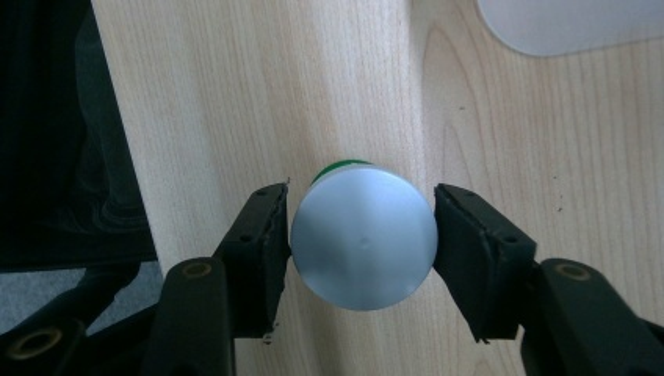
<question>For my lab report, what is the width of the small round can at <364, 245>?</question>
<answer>Just about 37 mm.</answer>
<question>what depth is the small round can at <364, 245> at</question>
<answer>Estimated at 84 mm.</answer>
